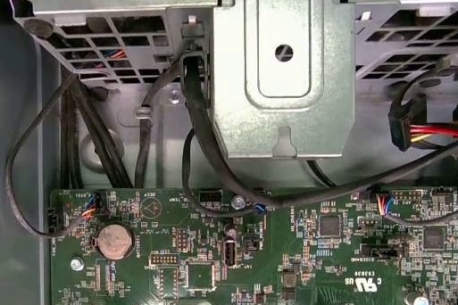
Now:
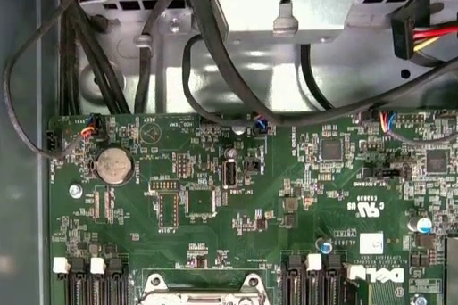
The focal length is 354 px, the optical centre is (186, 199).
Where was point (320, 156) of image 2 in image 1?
[318, 232]
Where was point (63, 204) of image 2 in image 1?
[65, 277]
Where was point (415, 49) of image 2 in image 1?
[412, 140]
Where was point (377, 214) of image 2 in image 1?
[374, 289]
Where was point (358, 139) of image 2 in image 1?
[356, 215]
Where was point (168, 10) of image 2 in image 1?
[168, 84]
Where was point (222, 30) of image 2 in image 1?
[222, 151]
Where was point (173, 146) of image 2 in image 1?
[173, 221]
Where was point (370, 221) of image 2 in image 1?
[367, 296]
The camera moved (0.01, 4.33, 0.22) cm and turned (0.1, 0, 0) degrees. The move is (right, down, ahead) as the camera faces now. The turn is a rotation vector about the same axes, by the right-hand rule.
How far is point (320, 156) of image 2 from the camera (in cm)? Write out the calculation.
Same point in image 1: (318, 232)
Lens distortion: small
Corrected for the turn = (318, 232) rotated by (-0.1, 0, 0) degrees = (318, 233)
Parallax in y = 233 - 156 = 77 px
Pixels from centre = 233 - 199 = 34 px
Depth = (focal length * move down - pixels from centre * move ahead) / parallax = (354 * 4.33 - 34 * 0.22) / 77 = (1532.82 - 7.48) / 77 = 1525.34 / 77 = 19.8 cm
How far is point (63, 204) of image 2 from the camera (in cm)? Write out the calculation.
Same point in image 1: (65, 277)
Lens distortion: small
Corrected for the turn = (65, 277) rotated by (-0.1, 0, 0) degrees = (65, 278)
Parallax in y = 278 - 204 = 74 px
Pixels from centre = 278 - 199 = 79 px
Depth = (focal length * move down - pixels from centre * move ahead) / parallax = (354 * 4.33 - 79 * 0.22) / 74 = (1532.82 - 17.38) / 74 = 1515.44 / 74 = 20.5 cm
